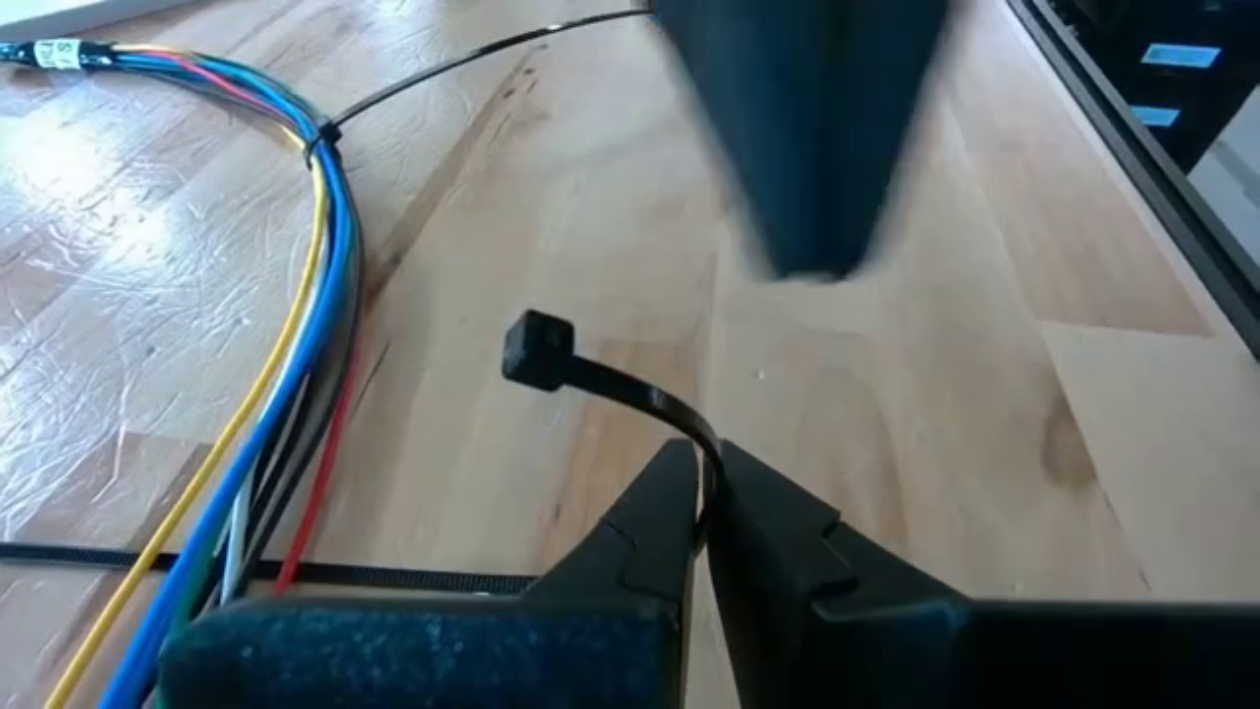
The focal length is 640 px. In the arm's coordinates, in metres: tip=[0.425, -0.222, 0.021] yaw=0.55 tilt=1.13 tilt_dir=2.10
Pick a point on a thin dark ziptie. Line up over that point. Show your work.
Thin dark ziptie: pixel (85, 558)
Spot straight below the gripper: (693, 471)
Offset right in the picture ≈ -0.114 m
Offset up in the picture ≈ -0.005 m
Picture right, in the arm's axes = (cos(yaw), sin(yaw)) = (cos(0.55), sin(0.55)) = (0.853, 0.523)
Picture up, in the arm's axes = (-sin(yaw), cos(yaw)) = (-0.523, 0.853)
Move = offset right · picture right + offset up · picture up = -0.114 · (0.853, 0.523) + (-0.005) · (-0.523, 0.853) = (-0.095, -0.064) m
Goal = tip + move = (0.425, -0.222) + (-0.095, -0.064) = (0.330, -0.286) m
Distance to move = √((-0.095)² + (-0.064)²) = 0.115 m
Lined up already (within 0.02 m)? 0.115 ≥ 0.02, so no
